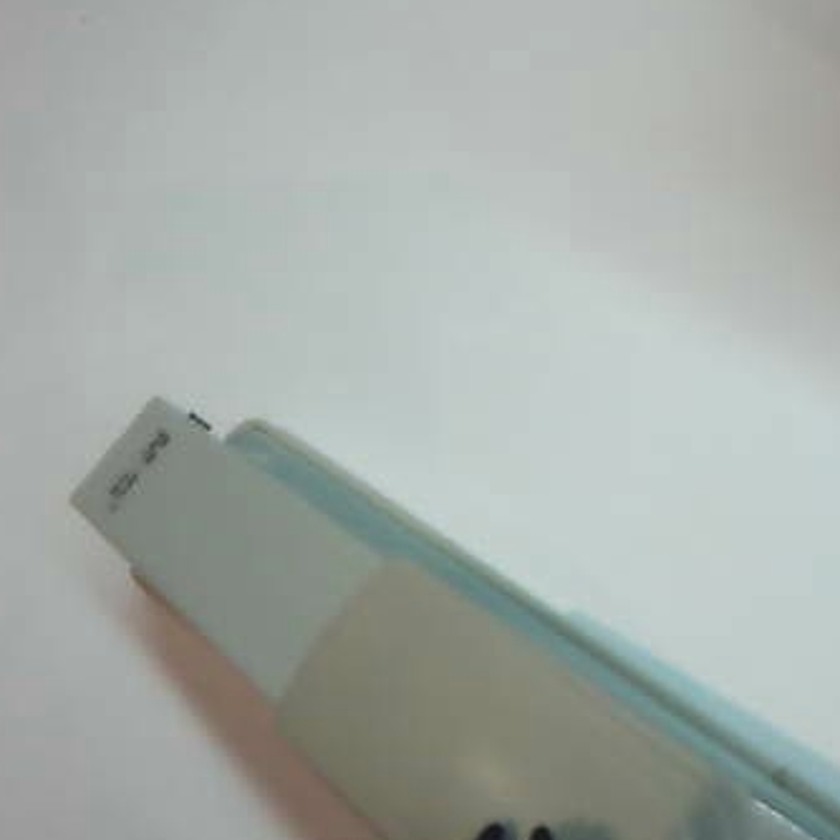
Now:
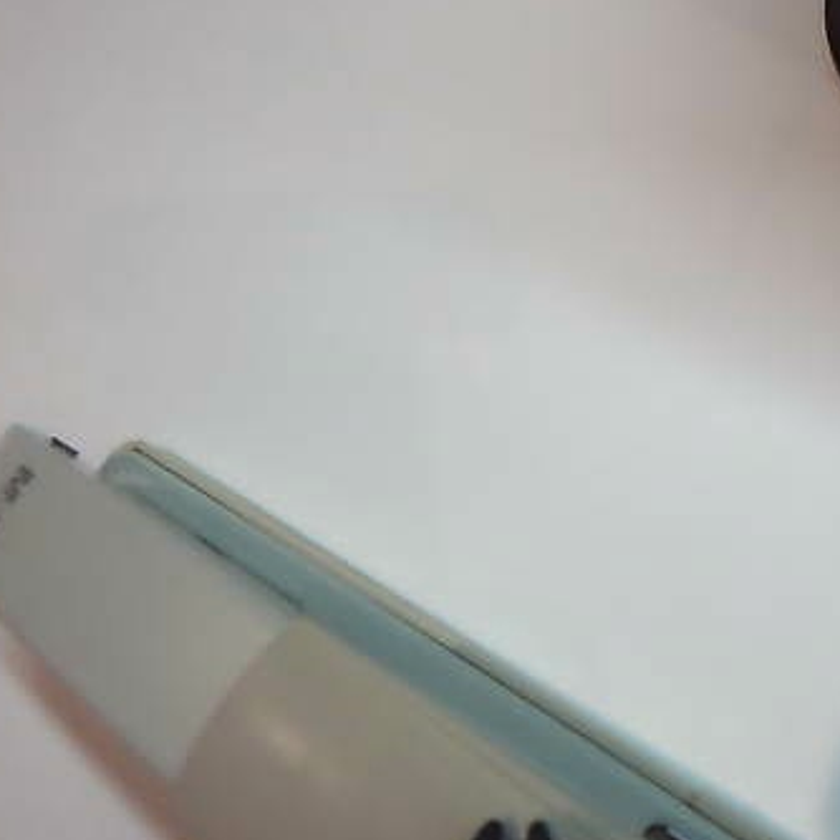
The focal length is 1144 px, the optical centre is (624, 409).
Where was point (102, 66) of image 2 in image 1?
[220, 61]
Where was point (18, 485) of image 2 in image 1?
[156, 448]
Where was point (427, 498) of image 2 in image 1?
[529, 484]
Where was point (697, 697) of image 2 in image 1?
[781, 680]
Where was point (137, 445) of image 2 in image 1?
[258, 424]
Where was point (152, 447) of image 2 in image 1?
[272, 427]
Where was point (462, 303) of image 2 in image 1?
[566, 306]
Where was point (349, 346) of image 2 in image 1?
[457, 339]
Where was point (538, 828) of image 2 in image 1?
on the gripper
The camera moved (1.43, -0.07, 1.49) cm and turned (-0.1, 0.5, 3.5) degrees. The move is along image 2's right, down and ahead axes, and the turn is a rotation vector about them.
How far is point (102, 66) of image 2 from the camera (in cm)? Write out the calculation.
In image 1: (220, 61)
Lens distortion: small
With the camera's turn undone = (220, 61) rotated by (0.1, -0.5, -3.5) degrees = (188, 83)
Parallax in x = 188 - 102 = 86 px
Pixels from centre = 188 - 624 = -436 px
Depth = (focal length * move right - pixels from centre * move ahead) / parallax = (1144 * 1.43 - (-436) * 1.49) / 86 = (1635.92 - (-649.64)) / 86 = 2285.56 / 86 = 26.6 cm
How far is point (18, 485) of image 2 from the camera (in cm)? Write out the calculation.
In image 1: (156, 448)
Lens distortion: small
With the camera's turn undone = (156, 448) rotated by (0.1, -0.5, -3.5) degrees = (148, 475)
Parallax in x = 148 - 18 = 130 px
Pixels from centre = 148 - 624 = -476 px
Depth = (focal length * move right - pixels from centre * move ahead) / parallax = (1144 * 1.43 - (-476) * 1.49) / 130 = (1635.92 - (-709.24)) / 130 = 2345.16 / 130 = 18.0 cm
